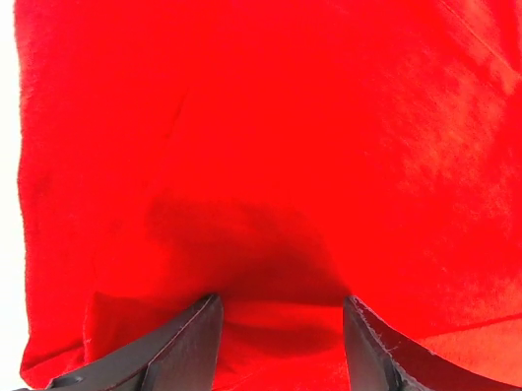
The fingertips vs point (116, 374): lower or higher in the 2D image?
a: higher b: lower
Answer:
a: higher
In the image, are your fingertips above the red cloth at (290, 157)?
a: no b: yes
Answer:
a: no
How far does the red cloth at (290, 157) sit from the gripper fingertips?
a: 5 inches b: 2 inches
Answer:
b: 2 inches
